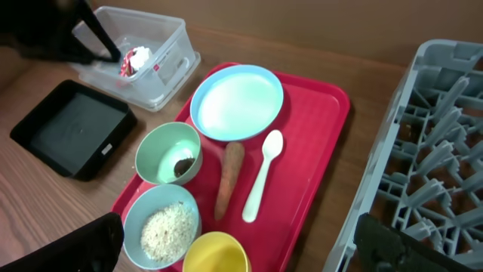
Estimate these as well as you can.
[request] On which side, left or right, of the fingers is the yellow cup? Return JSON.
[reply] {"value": "left"}
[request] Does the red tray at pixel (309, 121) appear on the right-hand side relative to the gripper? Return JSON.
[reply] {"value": true}
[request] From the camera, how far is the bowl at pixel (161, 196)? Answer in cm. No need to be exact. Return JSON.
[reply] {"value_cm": 39}
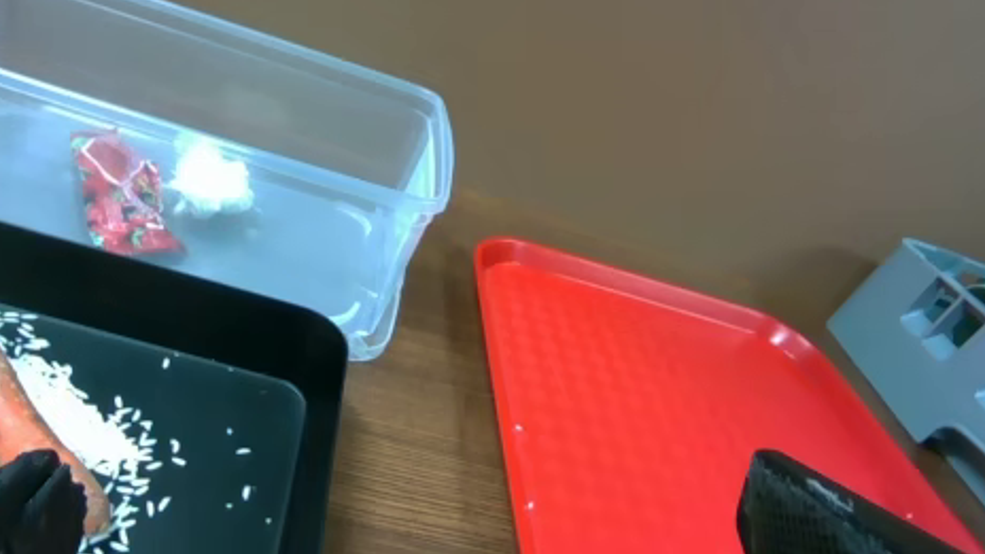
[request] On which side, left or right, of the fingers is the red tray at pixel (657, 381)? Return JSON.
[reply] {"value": "right"}
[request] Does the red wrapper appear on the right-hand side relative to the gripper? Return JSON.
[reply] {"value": false}
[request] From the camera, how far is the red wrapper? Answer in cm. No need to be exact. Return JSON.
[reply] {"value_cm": 33}
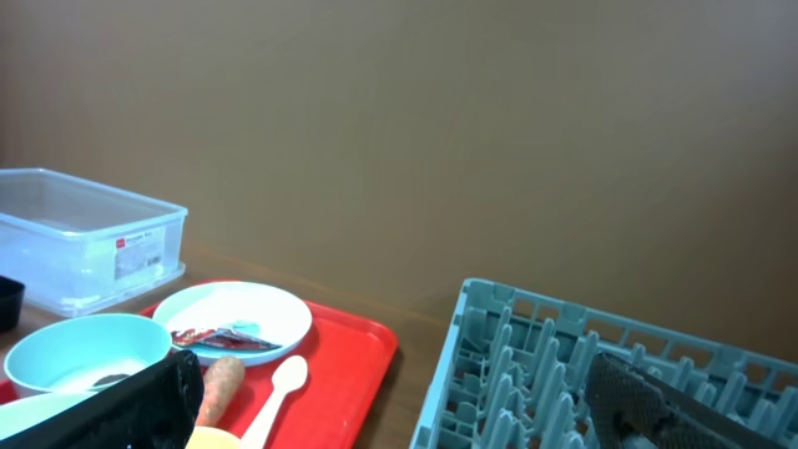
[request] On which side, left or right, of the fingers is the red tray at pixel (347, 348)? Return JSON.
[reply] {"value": "left"}
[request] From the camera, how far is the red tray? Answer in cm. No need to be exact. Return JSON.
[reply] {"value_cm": 52}
